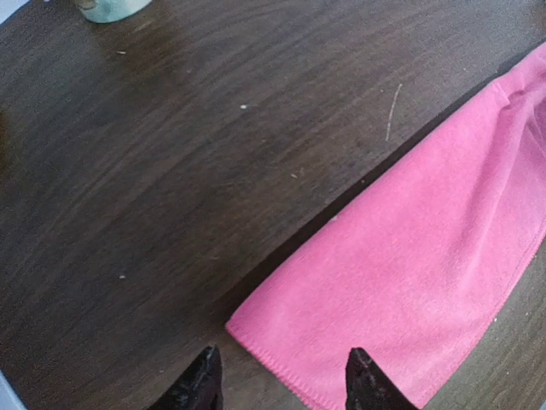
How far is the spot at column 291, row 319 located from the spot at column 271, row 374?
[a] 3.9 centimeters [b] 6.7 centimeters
a
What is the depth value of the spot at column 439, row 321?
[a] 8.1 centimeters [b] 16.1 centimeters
b
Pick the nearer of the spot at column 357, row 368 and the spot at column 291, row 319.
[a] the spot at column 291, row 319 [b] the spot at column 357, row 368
b
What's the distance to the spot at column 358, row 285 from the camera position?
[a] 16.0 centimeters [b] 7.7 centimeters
a
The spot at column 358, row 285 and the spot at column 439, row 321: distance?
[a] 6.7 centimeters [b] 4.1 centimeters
a
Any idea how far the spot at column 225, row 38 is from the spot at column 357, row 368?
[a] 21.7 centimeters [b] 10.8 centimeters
a
